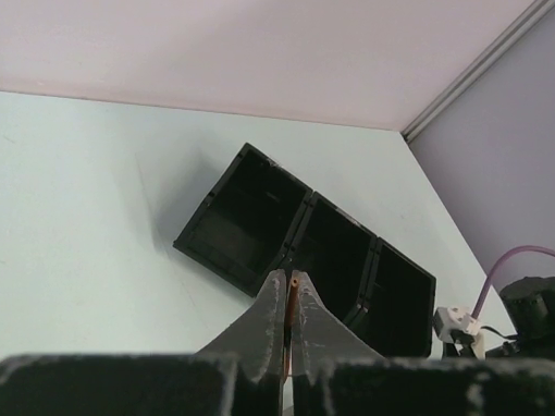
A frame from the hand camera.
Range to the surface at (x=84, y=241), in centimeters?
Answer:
49.3 centimeters.
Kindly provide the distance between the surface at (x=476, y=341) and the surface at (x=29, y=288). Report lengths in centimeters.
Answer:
49.3 centimeters.
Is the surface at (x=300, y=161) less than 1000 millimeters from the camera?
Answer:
Yes.
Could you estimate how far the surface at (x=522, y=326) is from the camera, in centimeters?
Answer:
49.8 centimeters.
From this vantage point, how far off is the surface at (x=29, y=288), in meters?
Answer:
0.436 meters.
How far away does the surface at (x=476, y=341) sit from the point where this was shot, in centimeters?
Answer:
48.1 centimeters.
